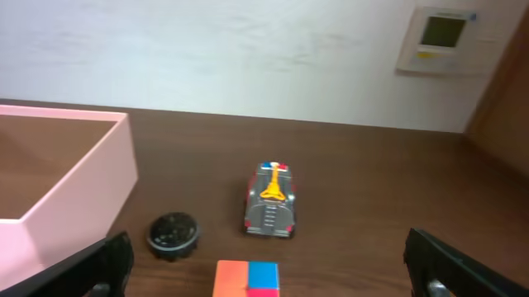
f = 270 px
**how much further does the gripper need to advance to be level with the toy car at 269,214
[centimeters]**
14.4 centimeters.

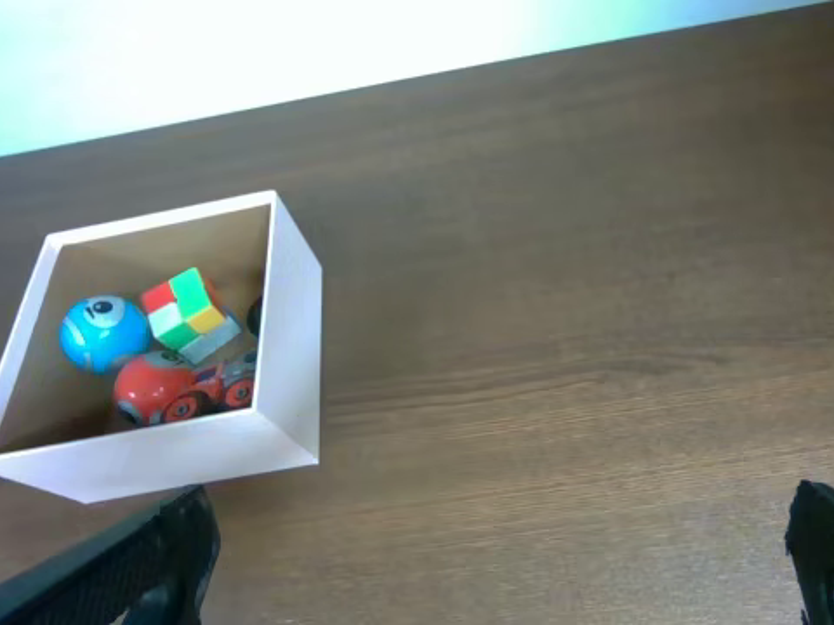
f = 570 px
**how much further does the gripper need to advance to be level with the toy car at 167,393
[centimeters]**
27.7 centimeters.

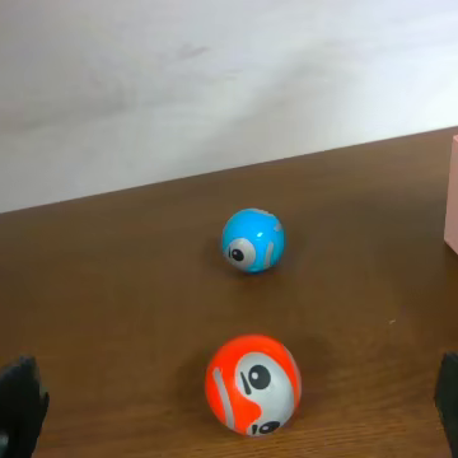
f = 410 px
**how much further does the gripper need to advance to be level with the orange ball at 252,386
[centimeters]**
9.4 centimeters.

